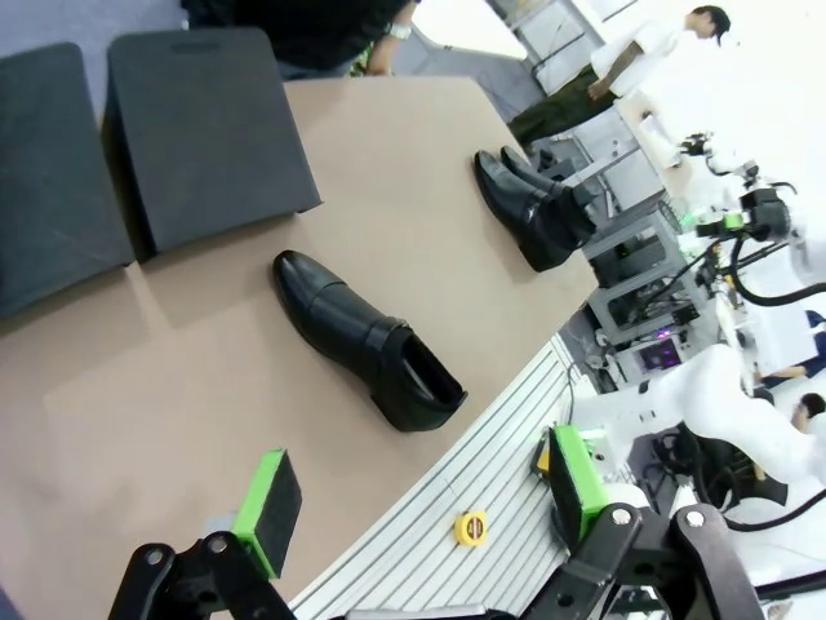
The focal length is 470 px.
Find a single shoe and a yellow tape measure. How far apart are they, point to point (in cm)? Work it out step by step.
Single shoe: pixel (368, 339), depth ~ 49.8 cm
Yellow tape measure: pixel (471, 527), depth ~ 73.7 cm
Gap in the image plane ~ 36.2 cm
Depth gap = 73.7 - 49.8 = 23.9 cm
Straight-line distance = sqrt(gap in the image plane**2 + depth gap**2) = sqrt(36.2**2 + 23.9**2) = 43.4 cm
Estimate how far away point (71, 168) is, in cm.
33.0
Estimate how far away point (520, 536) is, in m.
0.826
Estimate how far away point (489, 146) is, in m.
0.970
